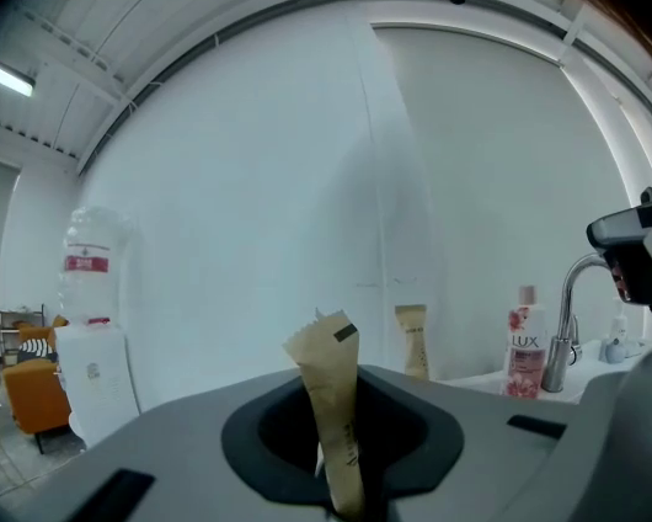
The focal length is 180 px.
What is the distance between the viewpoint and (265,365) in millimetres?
383

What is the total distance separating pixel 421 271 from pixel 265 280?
0.34m

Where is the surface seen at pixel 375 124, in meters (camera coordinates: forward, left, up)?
(0.420, -0.124, 0.355)

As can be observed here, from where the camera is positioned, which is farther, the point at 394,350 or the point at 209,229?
the point at 209,229

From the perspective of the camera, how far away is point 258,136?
50.6cm

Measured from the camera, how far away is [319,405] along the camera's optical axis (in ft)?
0.27

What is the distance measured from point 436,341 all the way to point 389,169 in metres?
0.47

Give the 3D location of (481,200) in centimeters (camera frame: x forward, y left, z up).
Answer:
(47.5, -49.2, 20.5)

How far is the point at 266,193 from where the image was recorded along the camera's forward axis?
0.46 metres

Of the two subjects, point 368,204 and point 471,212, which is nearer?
point 368,204

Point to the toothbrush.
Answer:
(340, 454)

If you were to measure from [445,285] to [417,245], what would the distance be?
21.1cm

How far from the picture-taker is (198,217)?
0.51 m

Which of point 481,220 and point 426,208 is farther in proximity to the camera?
point 481,220

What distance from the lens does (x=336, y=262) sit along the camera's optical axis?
1.259ft

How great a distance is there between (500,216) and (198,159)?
1.04 metres

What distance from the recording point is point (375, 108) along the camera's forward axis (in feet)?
1.41

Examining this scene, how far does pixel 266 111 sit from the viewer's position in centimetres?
52.5
